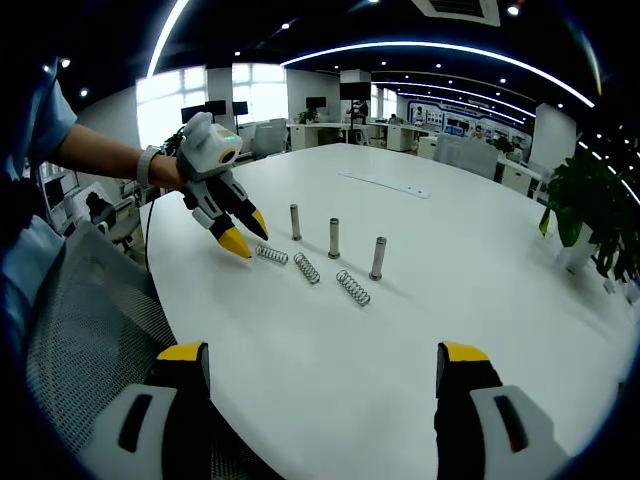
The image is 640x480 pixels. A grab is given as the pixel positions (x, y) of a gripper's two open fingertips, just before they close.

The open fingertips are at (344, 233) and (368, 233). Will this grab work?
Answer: No

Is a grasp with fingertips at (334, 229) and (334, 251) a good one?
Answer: Yes

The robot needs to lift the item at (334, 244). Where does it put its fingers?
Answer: [[320, 240], [347, 238]]

